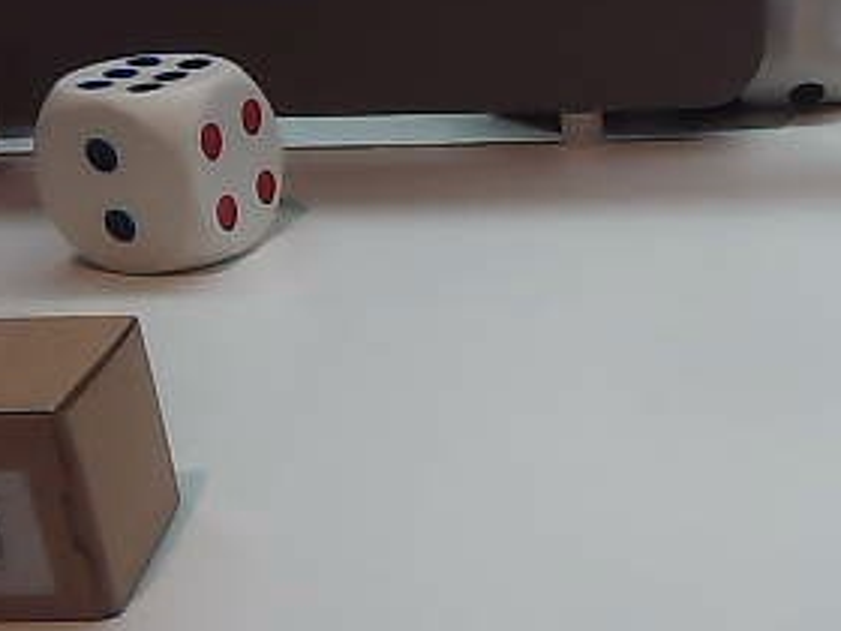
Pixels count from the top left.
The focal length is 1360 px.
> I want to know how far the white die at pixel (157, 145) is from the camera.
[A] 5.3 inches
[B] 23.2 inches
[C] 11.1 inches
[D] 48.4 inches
B
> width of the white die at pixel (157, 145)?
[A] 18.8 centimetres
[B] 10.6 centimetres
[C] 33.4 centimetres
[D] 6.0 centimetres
B
